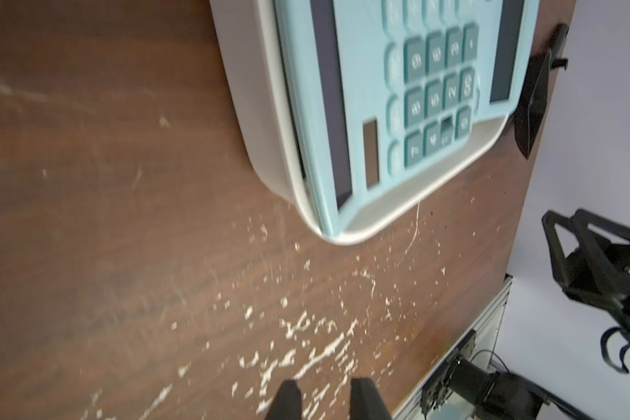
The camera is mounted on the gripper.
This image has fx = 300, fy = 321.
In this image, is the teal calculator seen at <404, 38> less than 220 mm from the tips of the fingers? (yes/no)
yes
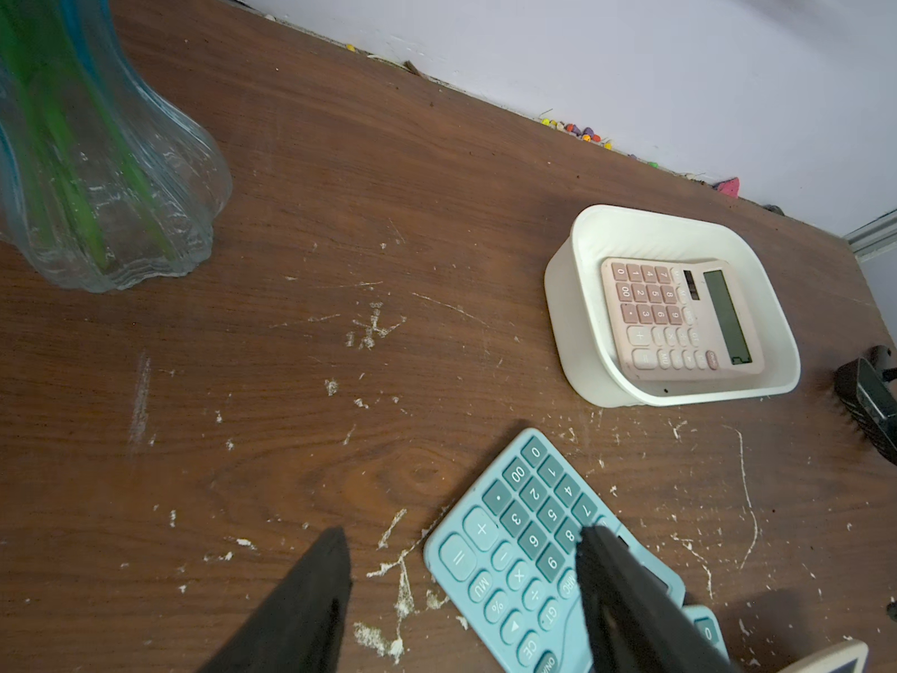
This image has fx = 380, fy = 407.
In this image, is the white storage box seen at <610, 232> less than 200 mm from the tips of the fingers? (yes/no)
no
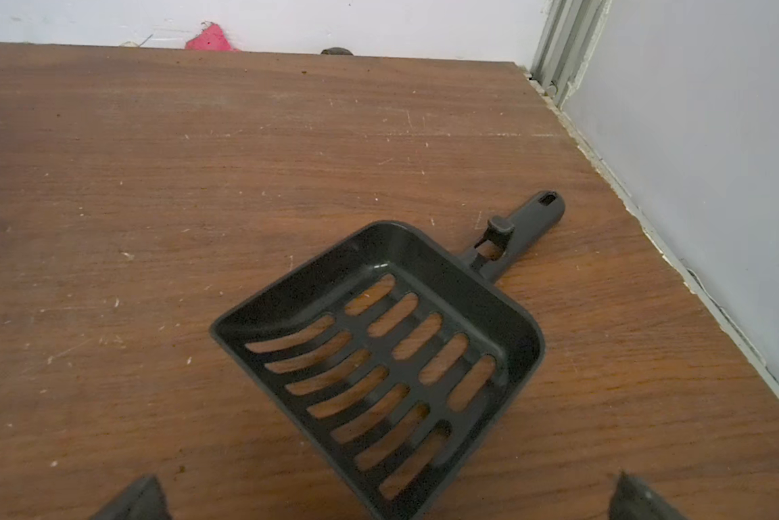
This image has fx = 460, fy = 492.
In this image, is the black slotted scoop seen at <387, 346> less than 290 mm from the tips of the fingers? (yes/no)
yes
